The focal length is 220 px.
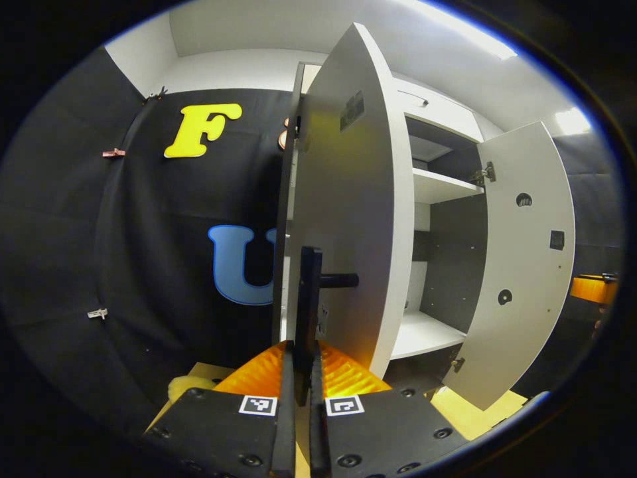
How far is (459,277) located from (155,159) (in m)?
1.154

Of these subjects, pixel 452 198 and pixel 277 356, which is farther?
pixel 452 198

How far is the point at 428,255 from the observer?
71.1cm

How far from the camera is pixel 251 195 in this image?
0.700 m

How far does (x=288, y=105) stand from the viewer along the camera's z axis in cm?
74.8

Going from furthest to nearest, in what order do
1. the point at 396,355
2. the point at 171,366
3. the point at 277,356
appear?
the point at 171,366, the point at 396,355, the point at 277,356

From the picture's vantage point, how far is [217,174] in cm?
66.6

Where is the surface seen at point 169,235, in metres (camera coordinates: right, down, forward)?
(-0.525, -0.017, 0.618)

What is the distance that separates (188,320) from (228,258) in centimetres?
32.8

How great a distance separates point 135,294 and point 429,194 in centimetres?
110.1

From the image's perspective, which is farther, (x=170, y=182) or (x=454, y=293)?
(x=170, y=182)

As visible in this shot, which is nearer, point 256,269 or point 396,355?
point 396,355

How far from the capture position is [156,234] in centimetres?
60.2

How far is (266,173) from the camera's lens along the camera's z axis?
714 mm

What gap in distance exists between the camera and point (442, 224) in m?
0.637

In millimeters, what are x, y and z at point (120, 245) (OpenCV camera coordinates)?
(-743, 22, 540)

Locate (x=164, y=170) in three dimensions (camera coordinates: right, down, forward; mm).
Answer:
(-570, -301, 603)

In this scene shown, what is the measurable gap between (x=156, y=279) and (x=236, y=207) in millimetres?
436

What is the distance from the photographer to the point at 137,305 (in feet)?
1.839

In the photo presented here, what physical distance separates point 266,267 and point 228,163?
1.478 ft

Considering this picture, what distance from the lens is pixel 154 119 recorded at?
569 millimetres

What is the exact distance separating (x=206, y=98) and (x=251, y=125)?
307 millimetres

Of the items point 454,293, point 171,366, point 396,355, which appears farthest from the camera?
point 171,366
